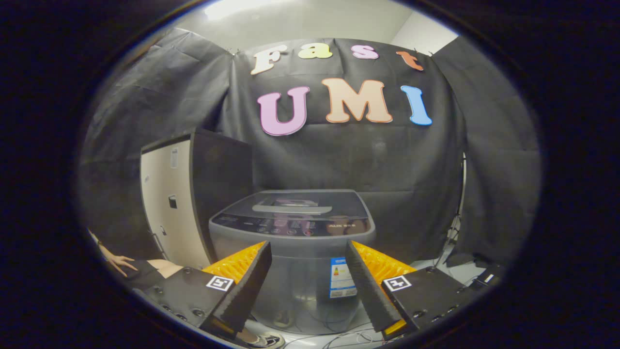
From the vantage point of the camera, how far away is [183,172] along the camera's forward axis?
0.297 metres

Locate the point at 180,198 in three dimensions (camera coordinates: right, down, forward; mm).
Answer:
(-350, 52, 304)

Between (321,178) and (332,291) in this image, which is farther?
(321,178)

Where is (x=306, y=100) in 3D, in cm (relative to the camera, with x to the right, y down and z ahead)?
(-3.6, -46.0, 69.5)

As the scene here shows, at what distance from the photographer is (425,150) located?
0.652m

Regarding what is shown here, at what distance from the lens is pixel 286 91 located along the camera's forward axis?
0.715m

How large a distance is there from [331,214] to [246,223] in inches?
7.88

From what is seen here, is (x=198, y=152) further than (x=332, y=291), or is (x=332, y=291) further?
(x=198, y=152)

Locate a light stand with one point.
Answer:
(457, 213)

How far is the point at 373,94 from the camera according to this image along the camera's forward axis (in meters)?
0.640

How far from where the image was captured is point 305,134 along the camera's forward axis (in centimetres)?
73.2

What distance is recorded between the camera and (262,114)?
767 mm

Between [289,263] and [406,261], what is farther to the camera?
[406,261]

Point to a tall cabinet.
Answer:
(174,203)

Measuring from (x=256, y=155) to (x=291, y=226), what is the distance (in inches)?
24.46

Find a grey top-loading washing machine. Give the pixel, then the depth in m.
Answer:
(295, 252), 0.264 m

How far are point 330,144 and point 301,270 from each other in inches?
24.00

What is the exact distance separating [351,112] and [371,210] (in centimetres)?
54.8

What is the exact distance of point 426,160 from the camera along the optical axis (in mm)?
656

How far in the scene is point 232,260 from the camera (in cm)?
9.8
